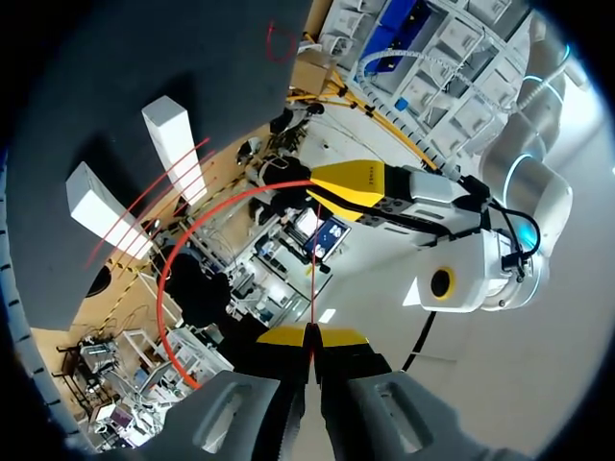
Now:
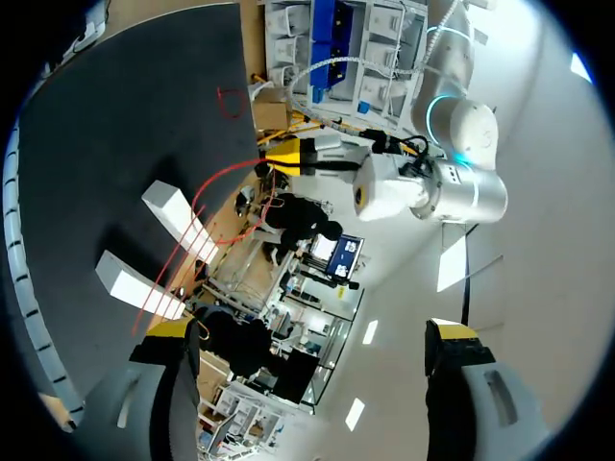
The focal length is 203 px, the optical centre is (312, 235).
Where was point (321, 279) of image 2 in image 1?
[296, 251]
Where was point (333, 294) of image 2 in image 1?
[302, 270]
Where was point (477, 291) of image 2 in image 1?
[441, 320]
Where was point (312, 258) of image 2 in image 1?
[294, 229]
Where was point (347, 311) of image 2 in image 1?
[309, 290]
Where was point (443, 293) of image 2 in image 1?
[408, 308]
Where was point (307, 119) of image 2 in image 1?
[340, 94]
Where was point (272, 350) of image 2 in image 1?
[227, 308]
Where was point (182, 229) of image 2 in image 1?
[174, 157]
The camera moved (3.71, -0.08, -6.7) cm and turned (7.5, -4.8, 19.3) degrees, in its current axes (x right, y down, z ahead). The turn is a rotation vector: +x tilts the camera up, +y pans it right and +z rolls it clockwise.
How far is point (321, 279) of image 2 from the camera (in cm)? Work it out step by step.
Same point in image 1: (296, 251)
Lens distortion: small
Corrected for the turn = (296, 251) rotated by (-7.5, 4.8, -19.3) degrees = (323, 279)
Shift in x = 323 - 321 = 2 px, too small to triangulate
Estimated depth ≈ 349.1 cm
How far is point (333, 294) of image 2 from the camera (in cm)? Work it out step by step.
Same point in image 1: (302, 270)
Lens distortion: small
Corrected for the turn = (302, 270) rotated by (-7.5, 4.8, -19.3) degrees = (336, 296)
Shift in x = 336 - 333 = 3 px, too small to triangulate
Estimated depth ≈ 595.4 cm
